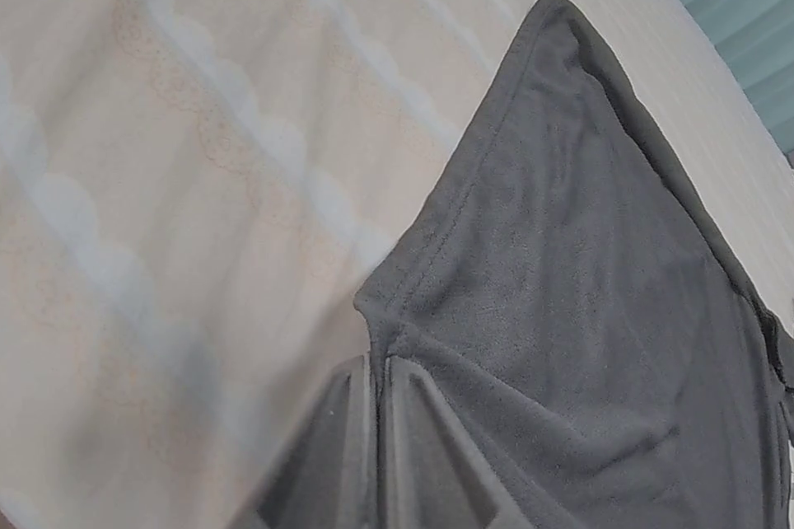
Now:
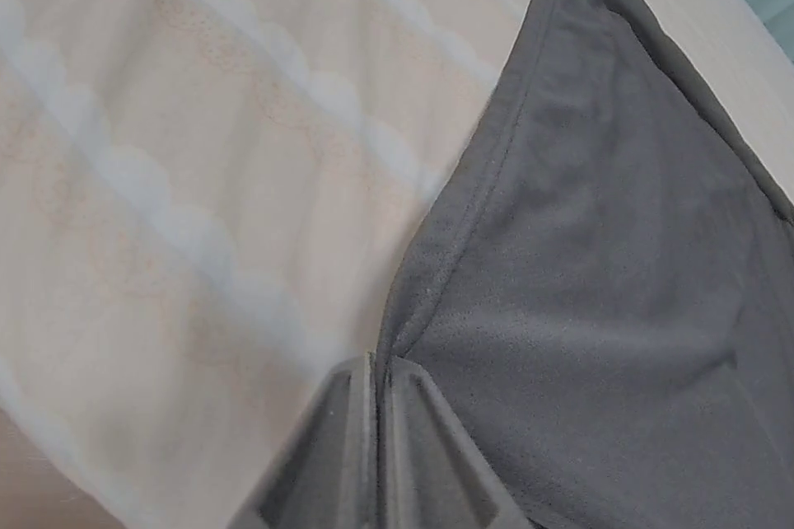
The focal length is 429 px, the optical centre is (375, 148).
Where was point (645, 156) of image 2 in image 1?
[600, 226]
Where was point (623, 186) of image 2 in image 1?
[572, 256]
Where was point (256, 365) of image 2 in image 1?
[164, 410]
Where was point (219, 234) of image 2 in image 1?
[142, 275]
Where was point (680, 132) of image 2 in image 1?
[642, 201]
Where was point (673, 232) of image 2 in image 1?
[620, 306]
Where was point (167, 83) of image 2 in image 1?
[111, 113]
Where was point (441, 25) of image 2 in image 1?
[405, 76]
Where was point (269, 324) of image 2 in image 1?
[181, 371]
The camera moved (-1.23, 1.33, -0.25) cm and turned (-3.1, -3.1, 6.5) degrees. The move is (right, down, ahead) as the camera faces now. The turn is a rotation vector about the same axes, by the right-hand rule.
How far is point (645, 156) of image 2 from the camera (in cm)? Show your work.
In image 1: (600, 226)
Lens distortion: too large to triangulate
Depth ≈ 24.0 cm
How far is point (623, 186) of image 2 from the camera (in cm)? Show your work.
In image 1: (572, 256)
Lens distortion: too large to triangulate
Depth ≈ 21.7 cm
